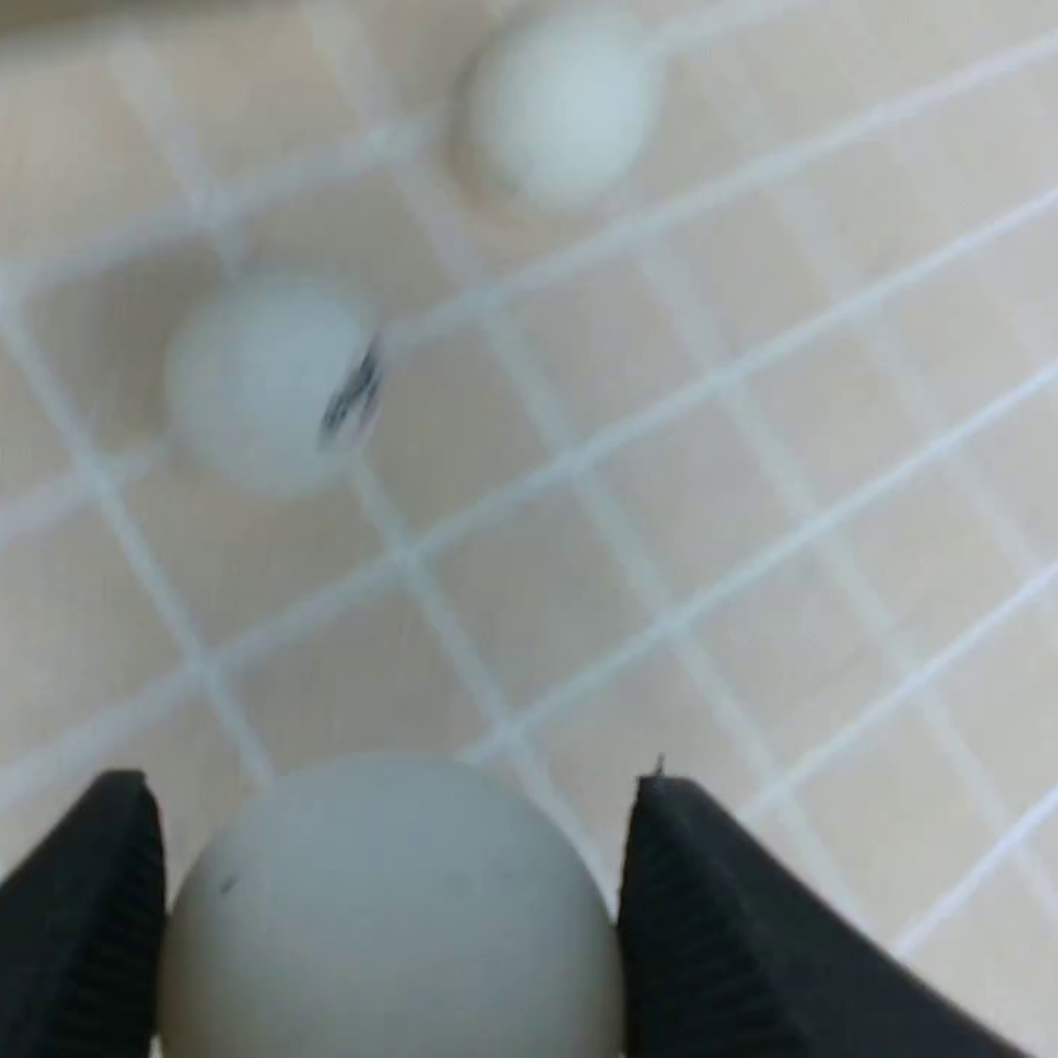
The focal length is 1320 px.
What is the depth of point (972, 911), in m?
0.286
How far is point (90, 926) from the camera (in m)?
0.091
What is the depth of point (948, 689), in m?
0.302
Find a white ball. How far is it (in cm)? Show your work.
Position in the image: (390, 916)
Endpoints: (175, 905), (604, 905)
Size in pixels = 604 - 175 = 429 px
Actual size ≈ 3.6 cm
Distance from the camera = focal length · actual size / size in pixels = 1320 · 3.6 / 429 = 11.1 cm
